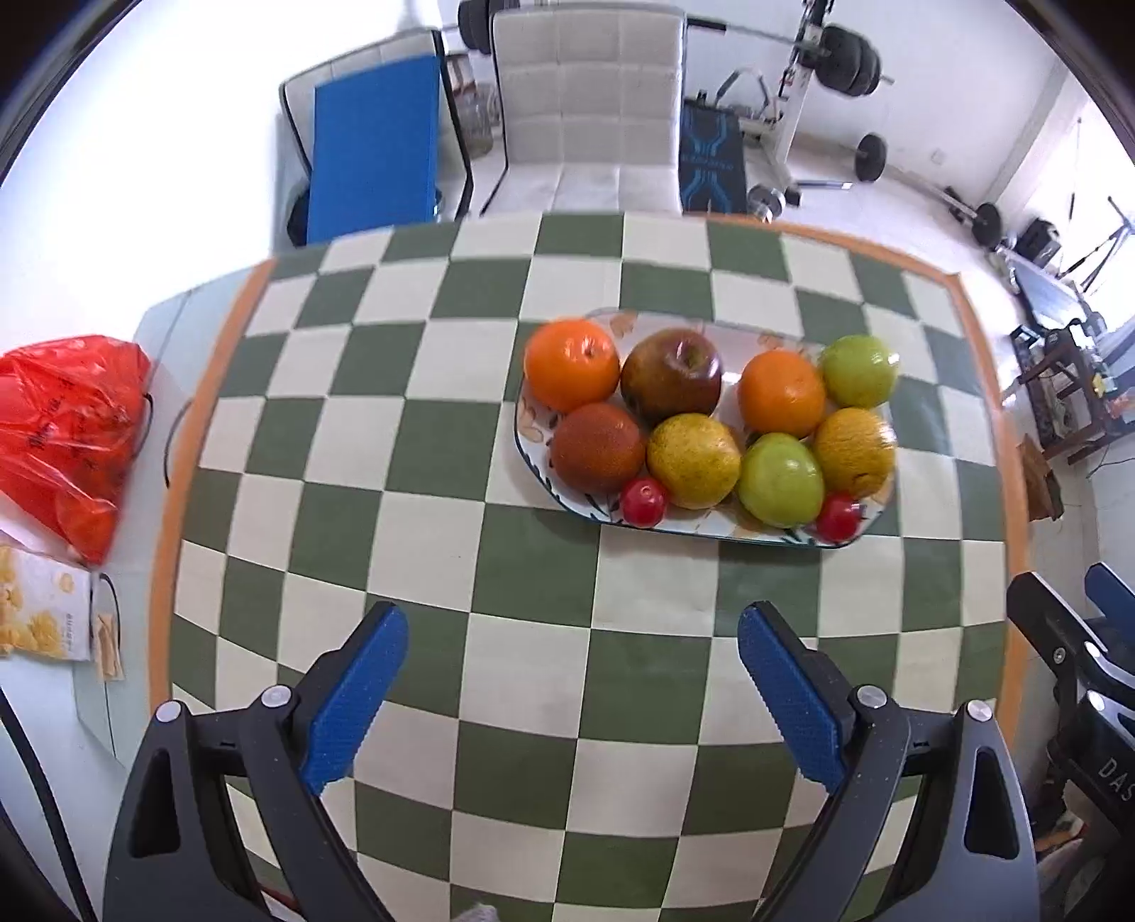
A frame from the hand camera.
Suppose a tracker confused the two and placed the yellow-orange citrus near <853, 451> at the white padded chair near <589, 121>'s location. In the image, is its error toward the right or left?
left

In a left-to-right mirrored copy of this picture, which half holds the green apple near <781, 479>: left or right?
left

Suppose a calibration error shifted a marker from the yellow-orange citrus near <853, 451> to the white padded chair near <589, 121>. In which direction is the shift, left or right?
left

